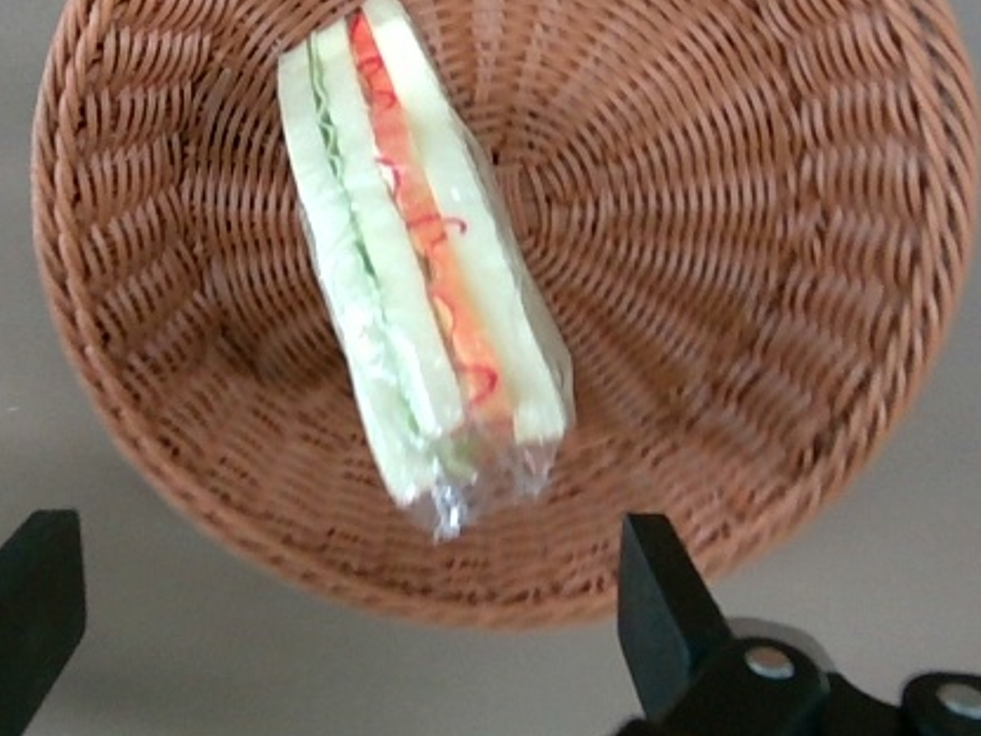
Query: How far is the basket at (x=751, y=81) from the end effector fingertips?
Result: 8 inches
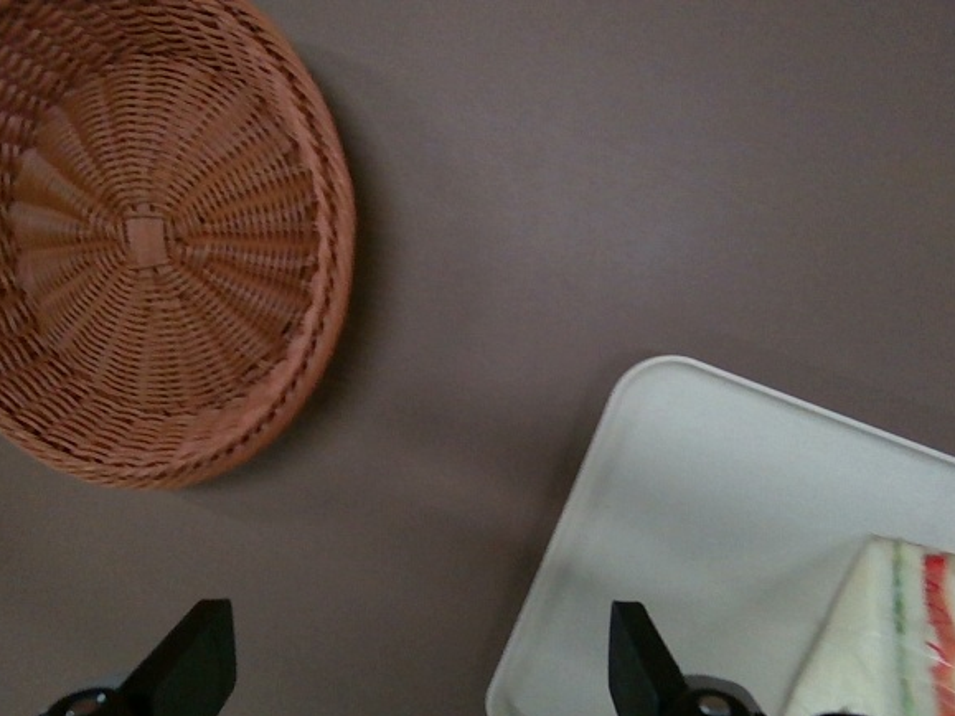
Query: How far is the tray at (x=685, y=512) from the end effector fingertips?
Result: 10 inches
